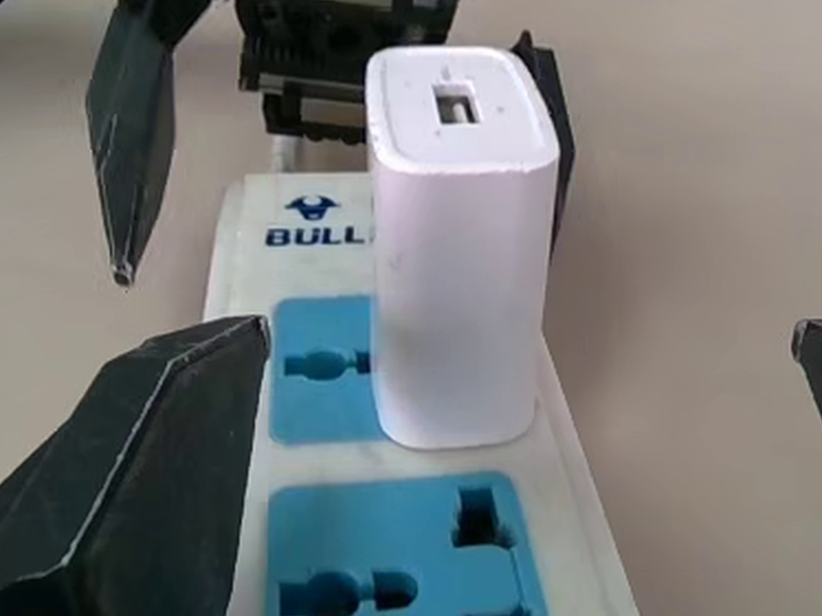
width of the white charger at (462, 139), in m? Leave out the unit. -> 0.023
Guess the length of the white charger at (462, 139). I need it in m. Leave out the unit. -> 0.061
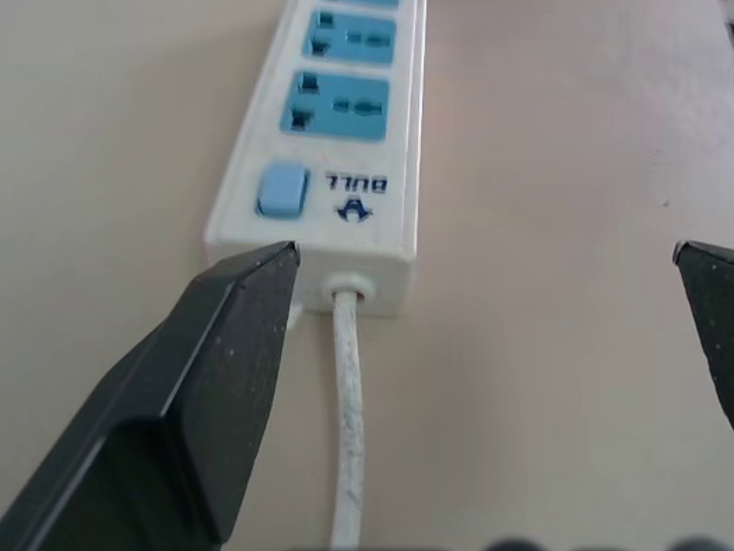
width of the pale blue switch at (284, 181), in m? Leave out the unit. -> 0.012
